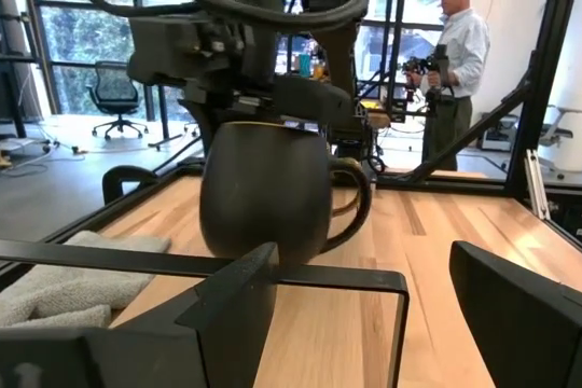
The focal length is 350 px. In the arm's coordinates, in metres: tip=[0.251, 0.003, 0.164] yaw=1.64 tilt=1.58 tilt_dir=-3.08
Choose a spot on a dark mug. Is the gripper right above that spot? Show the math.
Dark mug: pixel (265, 195)
Spot straight below the gripper: (358, 284)
Offset right in the picture ~ -0.054 m
Offset up in the picture ~ 0.135 m
Picture right, in the arm's axes = (cos(yaw), sin(yaw)) = (cos(1.64), sin(1.64)) = (-0.069, 0.998)
Picture up, in the arm's axes = (-sin(yaw), cos(yaw)) = (-0.998, -0.069)
Move = offset right * picture right + offset up * picture up = -0.054 * (-0.069, 0.998) + 0.135 * (-0.998, -0.069) = (-0.131, -0.063) m
Target = tip + move = (0.251, 0.003) + (-0.131, -0.063) = (0.120, -0.060) m
Length of the move = sqrt((-0.131)**2 + (-0.063)**2) = 0.145 m
Lined up (within 0.02 m)? 0.145 >= 0.02, so no
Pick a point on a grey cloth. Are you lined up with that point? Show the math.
Grey cloth: pixel (61, 295)
Spot straight below the gripper: (358, 284)
Offset right in the picture ~ -0.248 m
Offset up in the picture ~ 0.173 m (measured in the arm's xy plane; from this camera angle, the point appears below the landing spot)
Picture right, in the arm's axes = (cos(yaw), sin(yaw)) = (cos(1.64), sin(1.64)) = (-0.069, 0.998)
Picture up, in the arm's axes = (-sin(yaw), cos(yaw)) = (-0.998, -0.069)
Move = offset right * picture right + offset up * picture up = -0.248 * (-0.069, 0.998) + 0.173 * (-0.998, -0.069) = (-0.156, -0.259) m
Target = tip + move = (0.251, 0.003) + (-0.156, -0.259) = (0.095, -0.256) m
Length of the move = sqrt((-0.156)**2 + (-0.259)**2) = 0.302 m
Lined up (within 0.02 m)? 0.302 >= 0.02, so no
